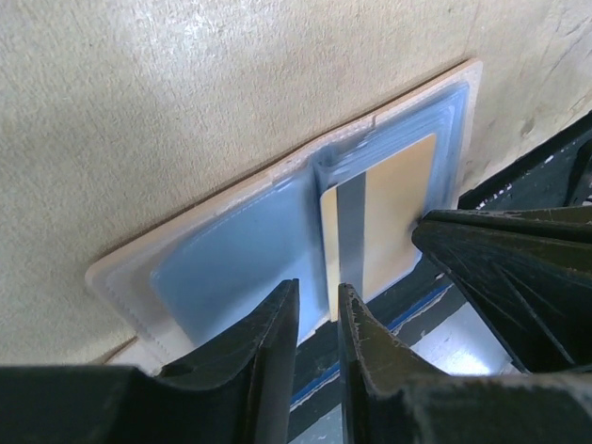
Q: Tell me the distance from the viewpoint to the spot at 185,292. In meters, please. Return JSON.
A: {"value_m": 0.138}
Q: depth of the spot at 388,132
In meters, please. Return JSON.
A: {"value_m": 0.149}
Q: Please tell me the depth of the spot at 292,255 as seen from the camera. In meters, please. Return JSON.
A: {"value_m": 0.158}
Q: Is distance camera to the spot at 199,257 smaller than 0.055 m? Return JSON.
A: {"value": false}
Q: Which of the spot at 256,403 and the spot at 78,172 is at the greater distance from the camera? Return JSON.
A: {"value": "spot at 78,172"}
